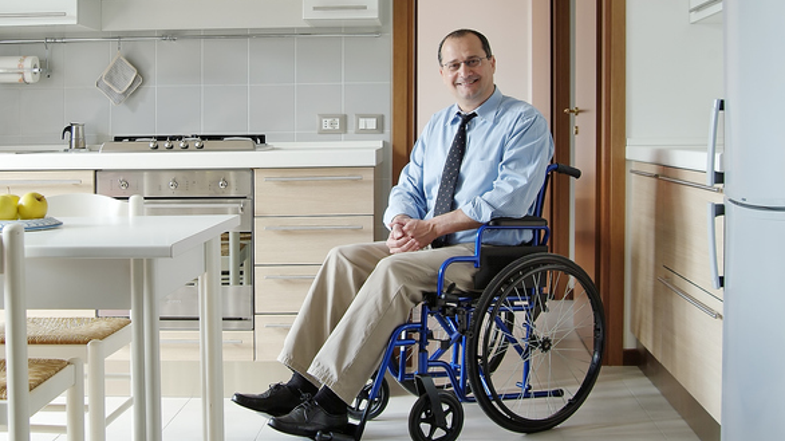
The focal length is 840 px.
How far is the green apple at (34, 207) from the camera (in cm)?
195.1
